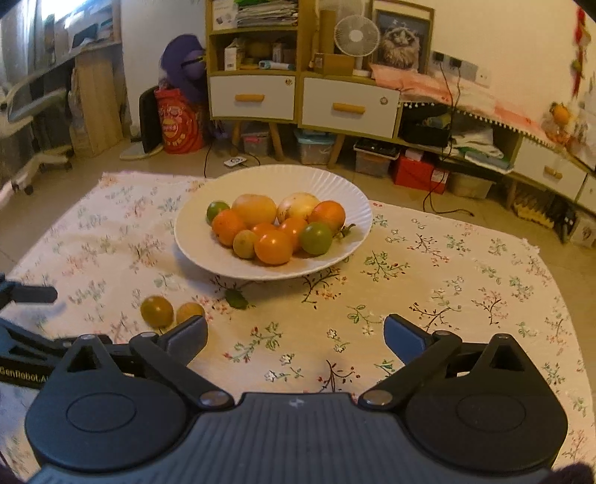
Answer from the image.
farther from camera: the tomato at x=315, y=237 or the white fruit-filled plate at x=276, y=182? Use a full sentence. Between the tomato at x=315, y=237 and the white fruit-filled plate at x=276, y=182, the one lying at greater depth is the white fruit-filled plate.
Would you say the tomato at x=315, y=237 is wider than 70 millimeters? No
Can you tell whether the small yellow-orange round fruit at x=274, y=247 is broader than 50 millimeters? No
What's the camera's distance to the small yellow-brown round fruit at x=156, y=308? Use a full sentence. The distance from the camera to the small yellow-brown round fruit at x=156, y=308 is 215 millimeters.
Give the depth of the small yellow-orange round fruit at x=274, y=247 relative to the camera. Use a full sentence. The estimated depth of the small yellow-orange round fruit at x=274, y=247 from the camera is 232 millimeters.
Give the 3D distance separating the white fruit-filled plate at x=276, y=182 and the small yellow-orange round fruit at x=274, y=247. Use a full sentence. The Euclidean distance from the white fruit-filled plate at x=276, y=182 to the small yellow-orange round fruit at x=274, y=247 measures 152 millimeters.
